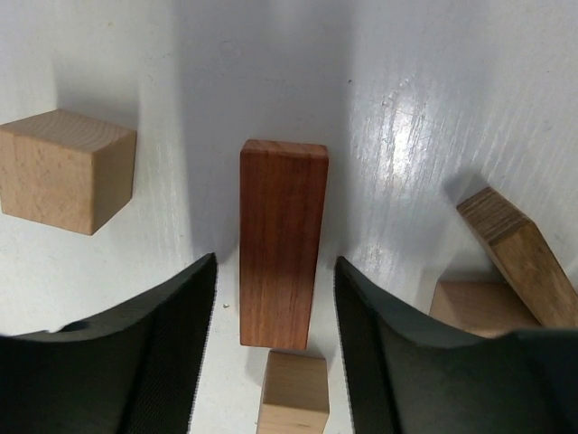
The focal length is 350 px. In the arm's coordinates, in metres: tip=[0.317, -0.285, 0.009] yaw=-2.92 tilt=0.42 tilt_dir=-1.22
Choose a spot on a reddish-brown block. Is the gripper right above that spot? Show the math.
Reddish-brown block: at (282, 226)
Where the gripper would land: (273, 261)
Error right in the picture ~ 0.004 m
Error up in the picture ~ 0.023 m
Picture right, in the arm's axes = (cos(yaw), sin(yaw)) = (cos(-2.92), sin(-2.92)) = (-0.976, -0.220)
Picture up, in the arm's axes = (-sin(yaw), cos(yaw)) = (0.220, -0.976)
Move = error right * picture right + error up * picture up = 0.004 * (-0.976, -0.220) + 0.023 * (0.220, -0.976) = (0.001, -0.023) m
New position = tip + move = (0.317, -0.285) + (0.001, -0.023) = (0.318, -0.308) m
Length of the move = sqrt(0.001**2 + (-0.023)**2) = 0.023 m
Lined up (within 0.02 m)? 0.023 >= 0.02, so no
